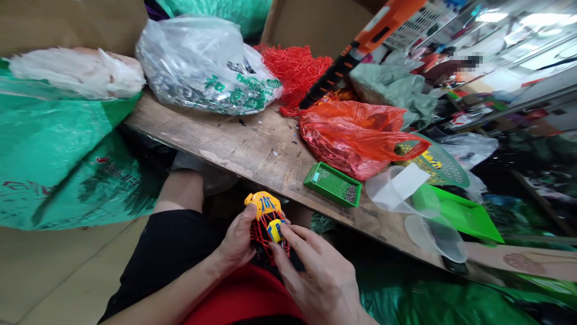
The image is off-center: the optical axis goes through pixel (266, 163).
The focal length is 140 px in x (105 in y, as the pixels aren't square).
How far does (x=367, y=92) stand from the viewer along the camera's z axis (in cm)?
47.2

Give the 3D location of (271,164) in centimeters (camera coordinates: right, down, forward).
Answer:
(1.2, 0.4, 34.1)

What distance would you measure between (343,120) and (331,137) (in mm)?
65

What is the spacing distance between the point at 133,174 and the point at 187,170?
0.617ft

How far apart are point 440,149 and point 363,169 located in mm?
496

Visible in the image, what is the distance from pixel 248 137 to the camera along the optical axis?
14.18 inches

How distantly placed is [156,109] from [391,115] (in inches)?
22.35

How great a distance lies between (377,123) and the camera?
1.629ft

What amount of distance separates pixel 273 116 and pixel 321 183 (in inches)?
11.58

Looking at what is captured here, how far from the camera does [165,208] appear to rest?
37.5 centimetres

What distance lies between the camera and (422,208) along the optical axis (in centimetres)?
43.7

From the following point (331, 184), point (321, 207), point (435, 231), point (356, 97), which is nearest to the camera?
point (321, 207)

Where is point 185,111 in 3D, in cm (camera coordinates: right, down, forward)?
(-19.1, -16.3, 33.9)

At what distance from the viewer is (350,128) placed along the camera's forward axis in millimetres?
354

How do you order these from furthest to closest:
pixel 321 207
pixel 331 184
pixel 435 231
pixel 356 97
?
pixel 356 97 → pixel 435 231 → pixel 331 184 → pixel 321 207

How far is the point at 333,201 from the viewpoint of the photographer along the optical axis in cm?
34.6

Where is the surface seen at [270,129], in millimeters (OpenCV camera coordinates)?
(13, -126, 404)

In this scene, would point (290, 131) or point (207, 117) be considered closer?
point (207, 117)

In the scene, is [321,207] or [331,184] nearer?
[321,207]

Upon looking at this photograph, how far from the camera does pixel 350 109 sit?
1.257 feet

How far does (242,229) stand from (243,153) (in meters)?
0.199

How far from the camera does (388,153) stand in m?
0.382

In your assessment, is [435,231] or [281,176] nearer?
[281,176]
